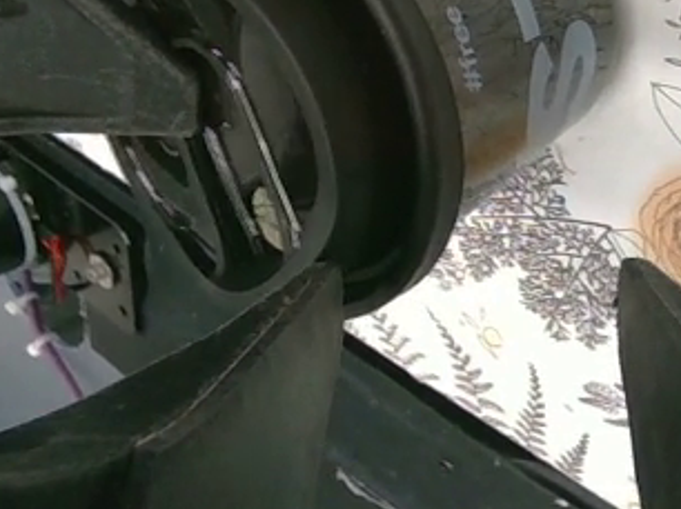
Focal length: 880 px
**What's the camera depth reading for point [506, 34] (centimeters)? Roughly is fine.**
16

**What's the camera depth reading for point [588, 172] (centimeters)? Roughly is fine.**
23

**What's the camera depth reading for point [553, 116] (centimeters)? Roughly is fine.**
18

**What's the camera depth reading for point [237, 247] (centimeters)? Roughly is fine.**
17

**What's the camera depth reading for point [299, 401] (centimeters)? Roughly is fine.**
13

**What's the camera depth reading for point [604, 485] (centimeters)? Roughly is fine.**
28

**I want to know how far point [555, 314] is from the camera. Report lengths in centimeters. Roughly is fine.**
27

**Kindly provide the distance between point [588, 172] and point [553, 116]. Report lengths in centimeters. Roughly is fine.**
6

